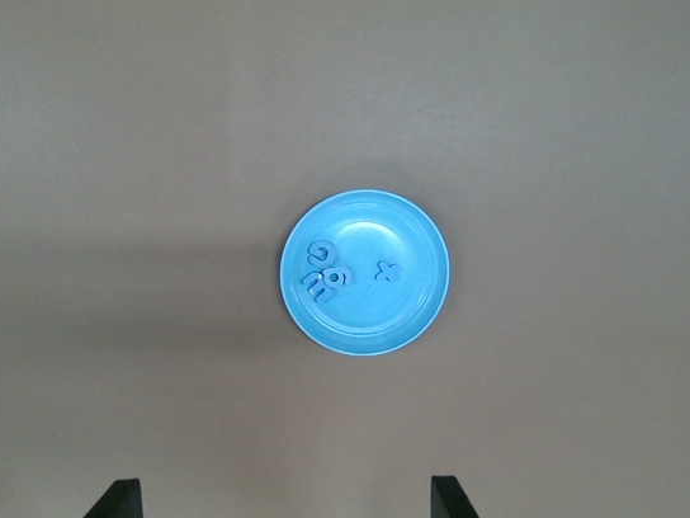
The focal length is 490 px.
* **sideways alignment to the blue plate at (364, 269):** 7 cm right
* **viewer distance to the blue plate:** 59 cm
